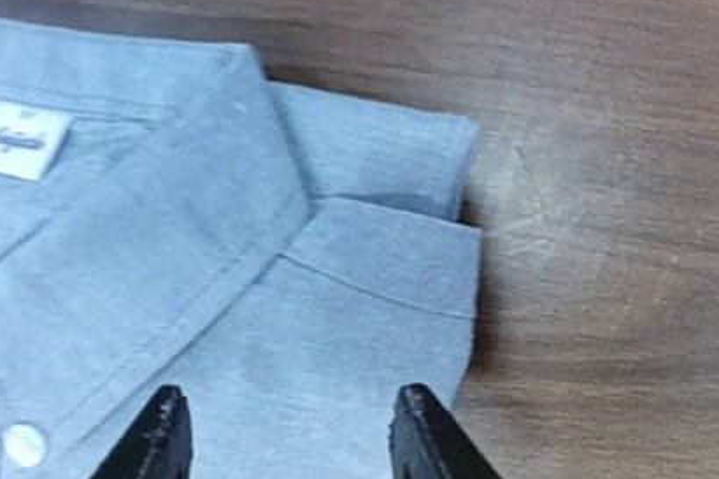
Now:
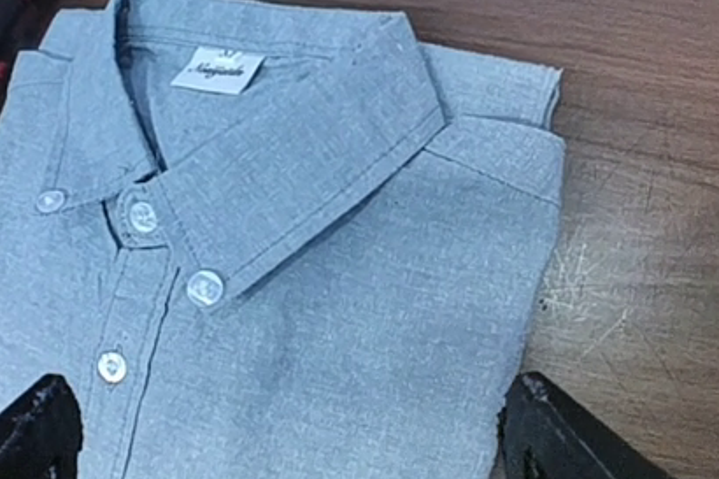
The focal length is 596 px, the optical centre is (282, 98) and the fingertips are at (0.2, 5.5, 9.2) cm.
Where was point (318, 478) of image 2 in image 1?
out of view
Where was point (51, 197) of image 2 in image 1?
out of view
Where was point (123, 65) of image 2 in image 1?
out of view
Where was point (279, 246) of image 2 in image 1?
[102, 394]
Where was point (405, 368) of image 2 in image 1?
out of view
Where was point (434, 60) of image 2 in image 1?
[294, 115]
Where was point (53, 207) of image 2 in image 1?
out of view
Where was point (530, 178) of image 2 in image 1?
[431, 290]
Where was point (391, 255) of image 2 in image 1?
[252, 384]
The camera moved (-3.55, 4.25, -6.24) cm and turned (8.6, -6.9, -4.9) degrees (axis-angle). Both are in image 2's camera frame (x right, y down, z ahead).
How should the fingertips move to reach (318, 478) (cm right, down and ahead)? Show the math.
Same point in image 1: out of view, so can't triangulate
Depth by eye ≈ 16.6 cm
Right of the camera ≈ 1.2 cm
Down from the camera ≈ 12.3 cm
Offset = (right, down, depth) - fingertips = (1.2, 12.3, 16.6) - (0.2, 5.5, 9.2) = (1.0, 6.8, 7.4) cm
Would closing now pinch that exact spot? no
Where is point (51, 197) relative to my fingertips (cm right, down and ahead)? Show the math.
Same point in image 1: out of view, so can't triangulate
Depth by eye ≈ 21.9 cm
Right of the camera ≈ -9.0 cm
Down from the camera ≈ 3.9 cm
Offset = (right, down, depth) - fingertips = (-9.0, 3.9, 21.9) - (0.2, 5.5, 9.2) = (-9.2, -1.6, 12.7) cm
Would closing now pinch that exact spot? no
